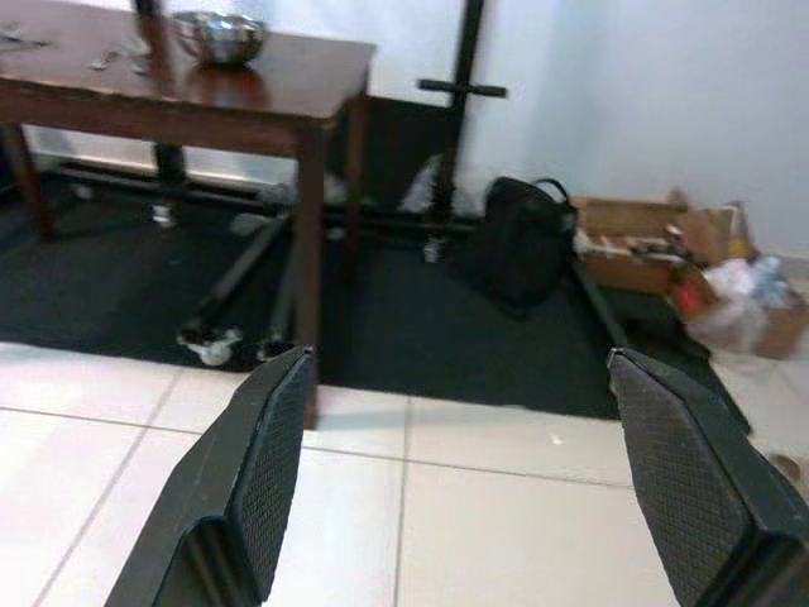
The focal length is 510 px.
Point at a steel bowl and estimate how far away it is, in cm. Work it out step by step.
Position in the image: (218, 38)
Edge pixels: (176, 33), (261, 44)
Span in the image = sqrt((261 - 176)^2 + (44 - 33)^2) = 86 px
Physical span ≈ 13.7 cm
Depth = focal length * physical span / span in the image = 510 * 13.7 / 86 = 81.2 cm
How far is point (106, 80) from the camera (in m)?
0.71
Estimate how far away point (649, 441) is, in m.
0.09
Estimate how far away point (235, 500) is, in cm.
7.0
